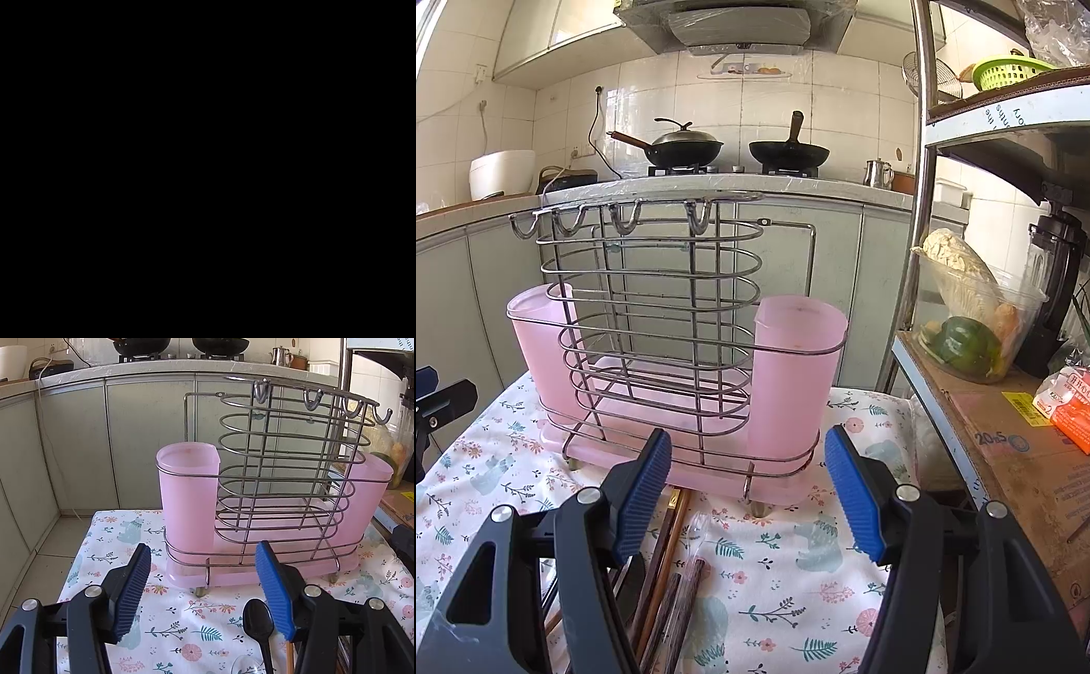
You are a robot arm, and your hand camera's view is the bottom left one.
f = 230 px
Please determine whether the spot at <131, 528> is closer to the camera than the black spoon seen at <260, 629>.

No.

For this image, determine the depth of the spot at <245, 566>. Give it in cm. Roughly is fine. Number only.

26

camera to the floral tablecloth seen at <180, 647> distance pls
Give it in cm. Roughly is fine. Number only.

21

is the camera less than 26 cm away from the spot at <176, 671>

Yes.

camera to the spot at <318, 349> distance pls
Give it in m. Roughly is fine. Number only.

1.03

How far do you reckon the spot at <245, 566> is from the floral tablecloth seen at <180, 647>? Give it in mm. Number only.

120

